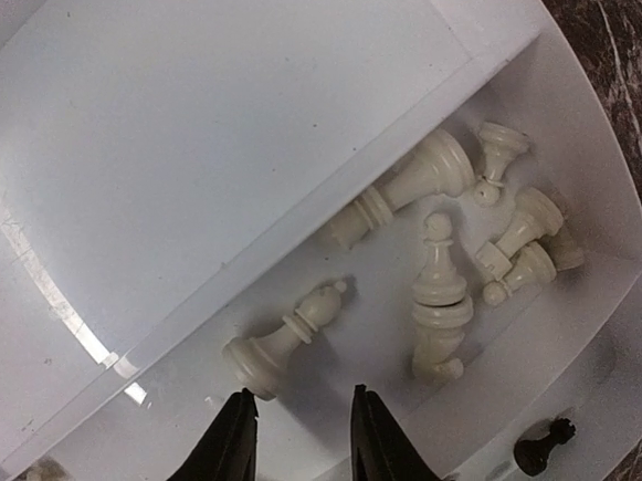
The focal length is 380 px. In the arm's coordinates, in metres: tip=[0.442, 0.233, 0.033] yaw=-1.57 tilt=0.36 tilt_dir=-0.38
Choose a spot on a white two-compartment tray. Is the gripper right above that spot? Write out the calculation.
White two-compartment tray: at (186, 107)
Where the gripper would land: (297, 383)
Offset right in the image ≈ -0.030 m
Offset up in the image ≈ 0.080 m
Image right, in the arm's axes = (cos(yaw), sin(yaw)) = (cos(-1.57), sin(-1.57)) = (0.001, -1.000)
Image up, in the arm's axes = (-sin(yaw), cos(yaw)) = (1.000, 0.001)
Move = offset right × image right + offset up × image up = -0.030 × (0.001, -1.000) + 0.080 × (1.000, 0.001) = (0.080, 0.030) m
New position = tip + move = (0.442, 0.233) + (0.080, 0.030) = (0.522, 0.263) m
Distance to move = √(0.080² + 0.030²) = 0.085 m
Lined up (within 0.02 m)? 0.085 ≥ 0.02, so no
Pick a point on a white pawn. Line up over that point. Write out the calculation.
White pawn: at (503, 143)
Where the gripper would land: (297, 383)
Offset right in the image ≈ 0.057 m
Offset up in the image ≈ 0.071 m
Image right, in the arm's axes = (cos(yaw), sin(yaw)) = (cos(-1.57), sin(-1.57)) = (0.001, -1.000)
Image up, in the arm's axes = (-sin(yaw), cos(yaw)) = (1.000, 0.001)
Move = offset right × image right + offset up × image up = 0.057 × (0.001, -1.000) + 0.071 × (1.000, 0.001) = (0.071, -0.057) m
New position = tip + move = (0.442, 0.233) + (0.071, -0.057) = (0.513, 0.176) m
Distance to move = √(0.071² + (-0.057)²) = 0.091 m
Lined up before the move (within 0.02 m)? 0.091 ≥ 0.02, so no
